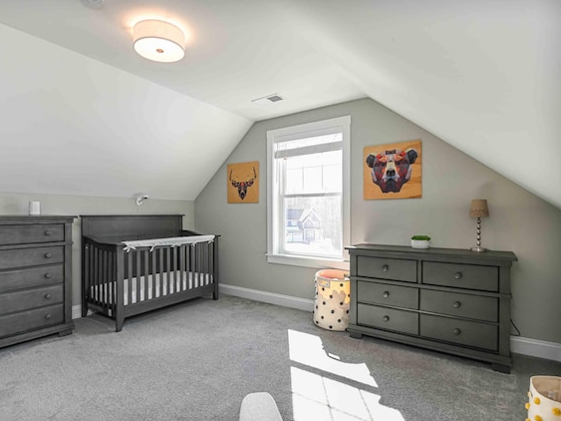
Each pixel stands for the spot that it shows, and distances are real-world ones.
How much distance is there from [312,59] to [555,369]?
300 centimetres

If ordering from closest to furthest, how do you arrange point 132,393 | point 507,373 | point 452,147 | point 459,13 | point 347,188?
point 459,13
point 132,393
point 507,373
point 452,147
point 347,188

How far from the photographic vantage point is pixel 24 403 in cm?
190

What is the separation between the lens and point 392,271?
9.37 feet

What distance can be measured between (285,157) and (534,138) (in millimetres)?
2809

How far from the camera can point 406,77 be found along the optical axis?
5.97 feet

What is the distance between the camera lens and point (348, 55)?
6.64 feet

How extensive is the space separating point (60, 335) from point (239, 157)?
2870 millimetres

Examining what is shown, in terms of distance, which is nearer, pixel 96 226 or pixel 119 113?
pixel 119 113

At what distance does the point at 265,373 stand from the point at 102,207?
2800mm

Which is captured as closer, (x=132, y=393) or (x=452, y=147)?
(x=132, y=393)

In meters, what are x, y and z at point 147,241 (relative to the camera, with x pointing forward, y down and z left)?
(3.39, 0.34, 1.43)

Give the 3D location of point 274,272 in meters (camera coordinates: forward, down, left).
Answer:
(4.11, 0.80, 0.08)

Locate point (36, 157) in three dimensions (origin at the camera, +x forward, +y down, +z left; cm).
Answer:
(292, -50, 230)

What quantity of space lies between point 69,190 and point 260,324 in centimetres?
256

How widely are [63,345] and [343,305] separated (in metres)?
2.57

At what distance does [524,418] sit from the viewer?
6.15 ft

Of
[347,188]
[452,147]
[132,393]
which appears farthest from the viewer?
[347,188]

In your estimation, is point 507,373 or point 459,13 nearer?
point 459,13

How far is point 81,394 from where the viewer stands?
2.01 m

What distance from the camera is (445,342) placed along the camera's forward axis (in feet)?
8.62

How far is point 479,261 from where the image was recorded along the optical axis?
2.52 m

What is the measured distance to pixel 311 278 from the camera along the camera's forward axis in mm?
3823
